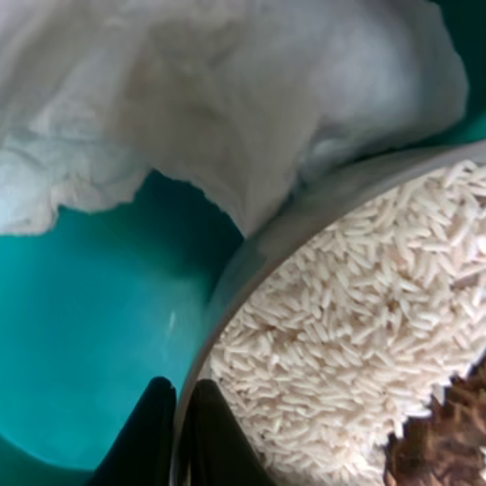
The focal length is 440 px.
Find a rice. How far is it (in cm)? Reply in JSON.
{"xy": [371, 321], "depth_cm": 9.1}
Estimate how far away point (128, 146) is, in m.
0.083
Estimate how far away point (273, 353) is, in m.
0.098
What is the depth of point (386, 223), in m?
0.085
